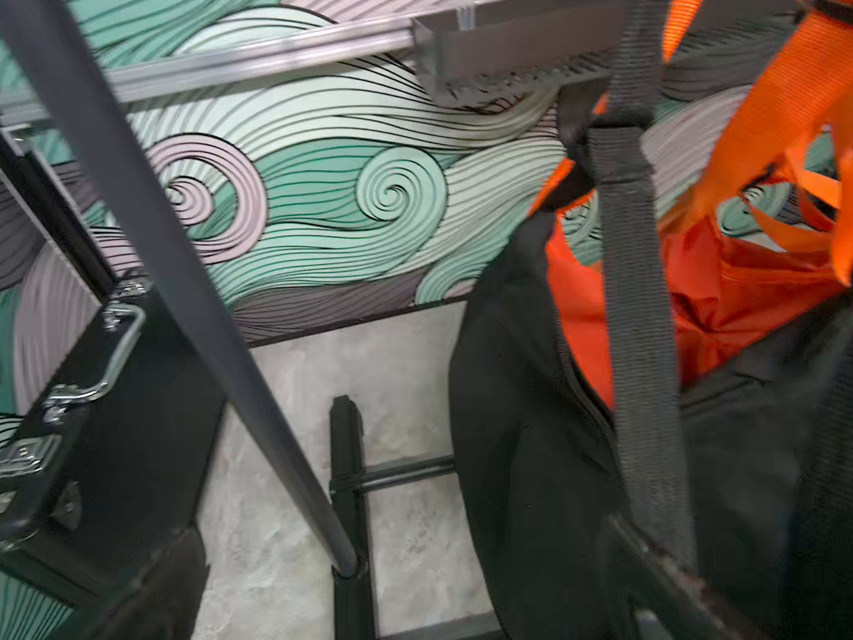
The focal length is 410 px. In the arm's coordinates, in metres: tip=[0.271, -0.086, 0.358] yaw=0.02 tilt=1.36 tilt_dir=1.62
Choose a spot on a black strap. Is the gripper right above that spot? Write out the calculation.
Black strap: at (642, 345)
Spot straight below the gripper: below the picture
Offset right in the picture ≈ 0.084 m
Offset up in the picture ≈ 0.059 m
Picture right, in the arm's axes = (cos(yaw), sin(yaw)) = (cos(0.02), sin(0.02)) = (1.000, 0.020)
Picture up, in the arm's axes = (-sin(yaw), cos(yaw)) = (-0.020, 1.000)
Move = offset right × picture right + offset up × picture up = 0.084 × (1.000, 0.020) + 0.059 × (-0.020, 1.000) = (0.083, 0.061) m
New position = tip + move = (0.271, -0.086) + (0.083, 0.061) = (0.354, -0.025) m
Distance to move = √(0.083² + 0.061²) = 0.103 m
Lined up (within 0.02 m)? 0.103 ≥ 0.02, so no
